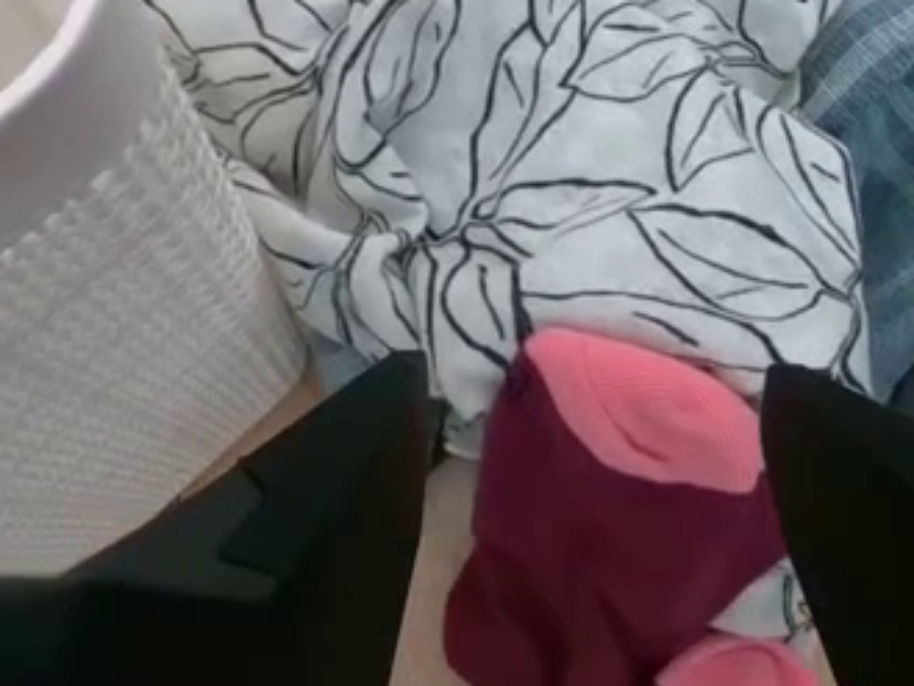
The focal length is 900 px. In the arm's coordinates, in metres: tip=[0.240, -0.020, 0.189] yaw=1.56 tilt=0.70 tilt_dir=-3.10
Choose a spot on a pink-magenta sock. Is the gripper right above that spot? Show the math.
Pink-magenta sock: at (626, 470)
Going straight down, the gripper lands at: (585, 466)
Gap right in the picture ~ 0.008 m
Gap up in the picture ~ -0.001 m
Picture right, in the arm's axes = (cos(yaw), sin(yaw)) = (cos(1.56), sin(1.56)) = (0.011, 1.000)
Picture up, in the arm's axes = (-sin(yaw), cos(yaw)) = (-1.000, 0.011)
Move = gap right * picture right + gap up * picture up = 0.008 * (0.011, 1.000) + (-0.001) * (-1.000, 0.011) = (0.001, 0.008) m
New position = tip + move = (0.240, -0.020) + (0.001, 0.008) = (0.241, -0.012) m
Length of the move = sqrt(0.001**2 + 0.008**2) = 0.008 m
Lined up (within 0.02 m)? 0.008 < 0.02, so yes
